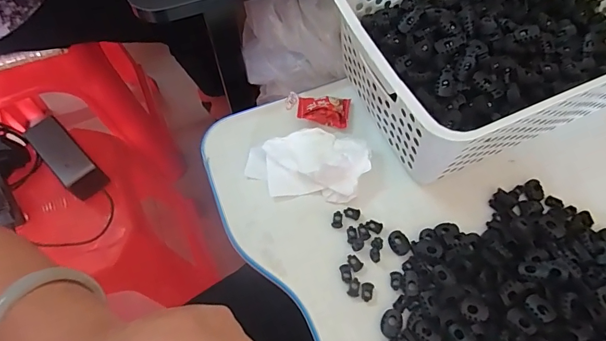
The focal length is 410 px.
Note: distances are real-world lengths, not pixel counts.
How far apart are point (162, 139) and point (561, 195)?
903mm

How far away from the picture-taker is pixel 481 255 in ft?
1.140

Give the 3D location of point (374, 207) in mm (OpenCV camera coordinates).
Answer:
(69, 35, 394)

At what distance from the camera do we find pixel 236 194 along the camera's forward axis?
0.408 metres

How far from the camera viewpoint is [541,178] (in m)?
0.402

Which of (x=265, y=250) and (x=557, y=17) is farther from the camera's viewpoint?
(x=557, y=17)

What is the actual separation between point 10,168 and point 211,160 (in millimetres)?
393

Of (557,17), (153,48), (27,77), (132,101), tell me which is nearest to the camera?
(557,17)

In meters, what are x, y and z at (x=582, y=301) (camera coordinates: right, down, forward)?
(0.211, 0.099, 0.308)

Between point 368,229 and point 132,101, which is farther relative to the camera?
point 132,101

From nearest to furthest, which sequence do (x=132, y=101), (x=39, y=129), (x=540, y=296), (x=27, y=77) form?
(x=540, y=296)
(x=39, y=129)
(x=27, y=77)
(x=132, y=101)

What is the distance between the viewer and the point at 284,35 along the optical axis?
466 millimetres

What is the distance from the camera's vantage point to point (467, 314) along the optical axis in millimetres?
318

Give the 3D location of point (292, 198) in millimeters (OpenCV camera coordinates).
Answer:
(-11, 27, 400)

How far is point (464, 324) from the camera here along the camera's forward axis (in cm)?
32.1

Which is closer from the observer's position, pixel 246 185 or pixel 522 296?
pixel 522 296

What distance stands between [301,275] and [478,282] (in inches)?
5.85

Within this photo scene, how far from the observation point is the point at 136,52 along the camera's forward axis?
52.38 inches

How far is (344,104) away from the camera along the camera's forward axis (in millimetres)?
452

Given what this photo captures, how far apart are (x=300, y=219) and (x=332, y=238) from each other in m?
0.036

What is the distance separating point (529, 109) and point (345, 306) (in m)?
0.218

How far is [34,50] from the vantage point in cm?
72.3

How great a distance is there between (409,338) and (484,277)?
0.258ft
